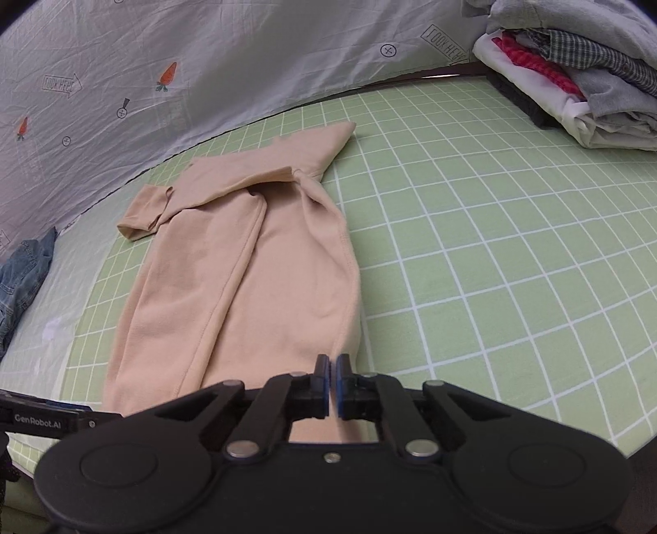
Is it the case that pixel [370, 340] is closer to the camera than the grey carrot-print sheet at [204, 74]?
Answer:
yep
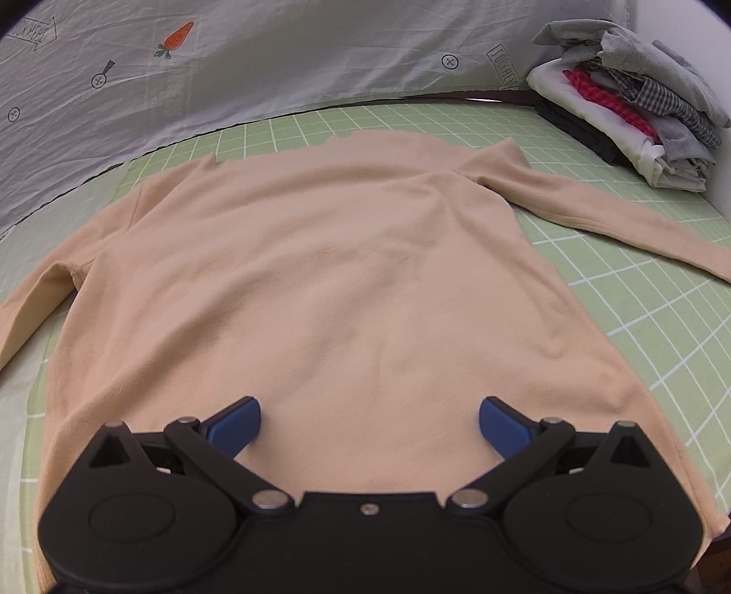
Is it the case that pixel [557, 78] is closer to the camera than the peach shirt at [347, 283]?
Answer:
nope
